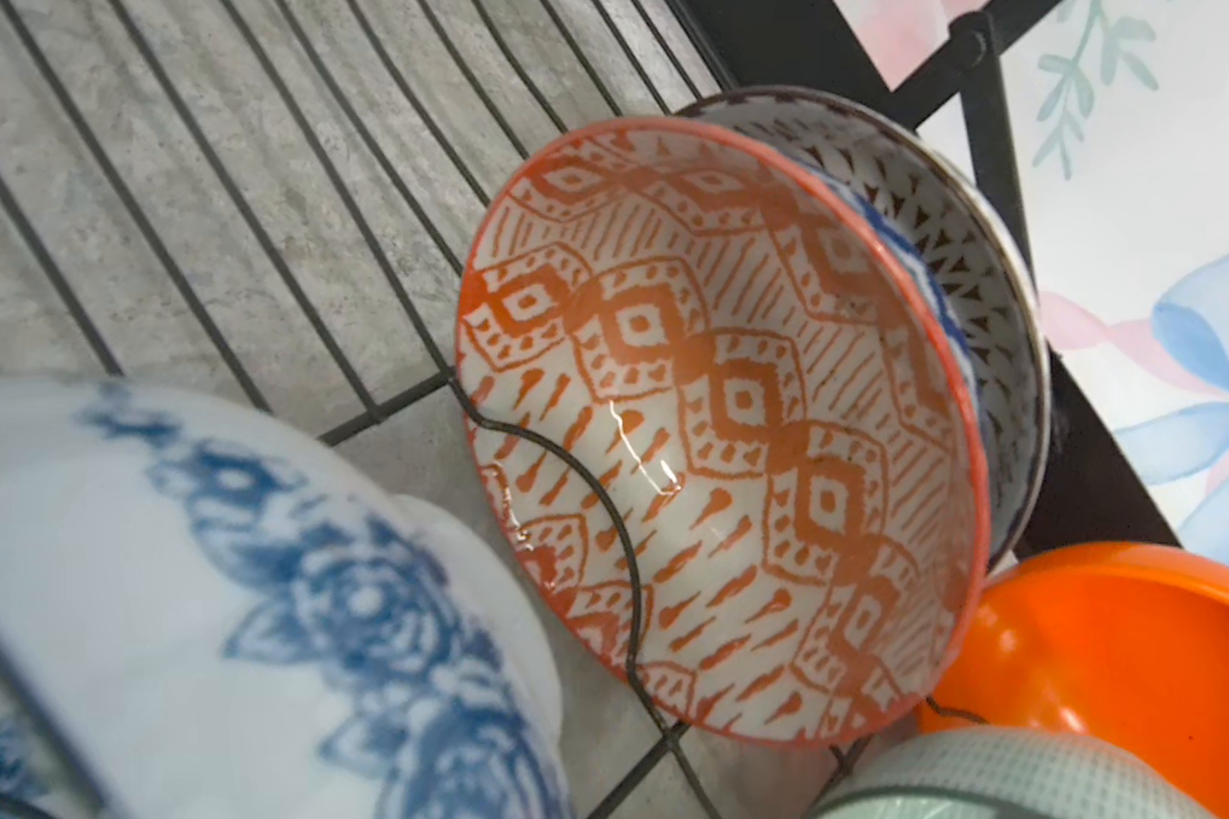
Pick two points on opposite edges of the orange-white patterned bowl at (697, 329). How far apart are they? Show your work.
Physical size: about 11.6 cm
Opposite edges: (569, 135), (914, 703)
Size in pixels = sqrt((914 - 569)^2 + (703 - 135)^2) = 665 px
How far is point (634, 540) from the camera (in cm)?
19.0
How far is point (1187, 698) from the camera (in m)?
0.197
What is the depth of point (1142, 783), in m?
0.151
